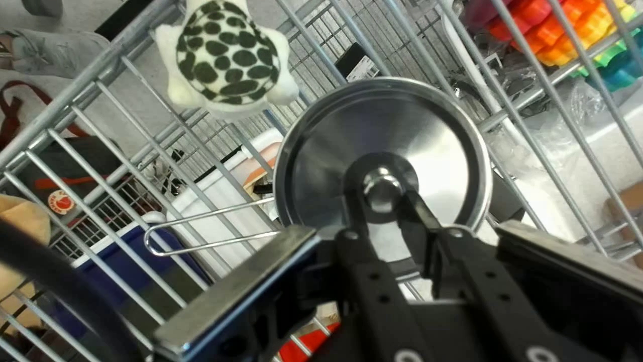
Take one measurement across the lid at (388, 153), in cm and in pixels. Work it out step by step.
Physical size ≈ 9.7 cm
Opposite edges: (280, 153), (486, 153)
Apparent size = 486 − 280 = 206 px
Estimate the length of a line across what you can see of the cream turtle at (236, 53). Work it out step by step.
Physical size ≈ 5.6 cm
Opposite edges: (168, 71), (287, 40)
Apparent size = √((287 − 168)² + (71 − 40)²) = 123 px
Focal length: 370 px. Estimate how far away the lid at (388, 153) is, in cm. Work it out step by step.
Depth = focal length × physical size ÷ apparent size = 370 × 9.7 ÷ 206 = 17.4 cm
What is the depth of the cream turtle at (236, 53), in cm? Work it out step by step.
Depth = focal length × physical size ÷ apparent size = 370 × 5.6 ÷ 123 = 16.8 cm
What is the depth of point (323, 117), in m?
0.174
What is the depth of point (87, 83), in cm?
19.1
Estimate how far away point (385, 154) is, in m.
0.173
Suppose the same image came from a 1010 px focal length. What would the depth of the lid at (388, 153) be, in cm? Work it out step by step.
Depth = focal length × physical size ÷ apparent size = 1010 × 9.7 ÷ 206 = 47.6 cm
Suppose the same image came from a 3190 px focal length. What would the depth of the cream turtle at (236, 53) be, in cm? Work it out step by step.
Depth = focal length × physical size ÷ apparent size = 3190 × 5.6 ÷ 123 = 145.2 cm
